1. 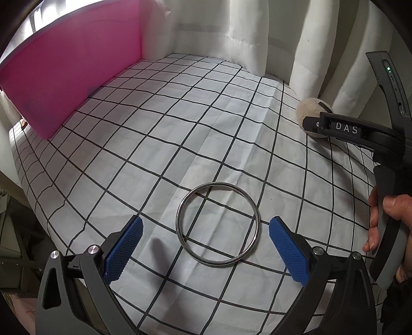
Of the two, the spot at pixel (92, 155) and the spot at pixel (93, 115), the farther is the spot at pixel (93, 115).
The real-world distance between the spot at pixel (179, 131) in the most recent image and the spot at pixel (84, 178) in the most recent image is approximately 0.128 metres.
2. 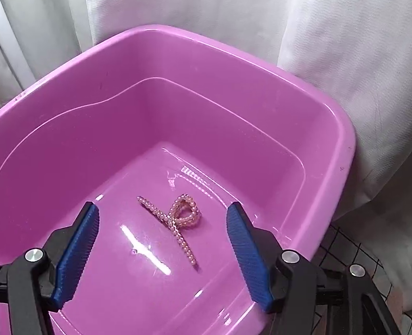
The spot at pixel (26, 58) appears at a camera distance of 0.308 metres.
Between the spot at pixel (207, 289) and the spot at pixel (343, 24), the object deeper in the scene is the spot at pixel (207, 289).
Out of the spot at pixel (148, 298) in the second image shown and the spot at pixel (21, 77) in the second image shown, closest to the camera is the spot at pixel (148, 298) in the second image shown.
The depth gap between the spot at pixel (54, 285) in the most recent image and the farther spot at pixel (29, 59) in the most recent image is 0.255 metres.
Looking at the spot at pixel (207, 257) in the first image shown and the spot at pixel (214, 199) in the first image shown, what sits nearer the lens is the spot at pixel (207, 257) in the first image shown.
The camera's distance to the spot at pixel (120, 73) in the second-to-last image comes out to 0.268 metres.
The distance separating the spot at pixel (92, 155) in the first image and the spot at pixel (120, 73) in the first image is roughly 0.239 metres.
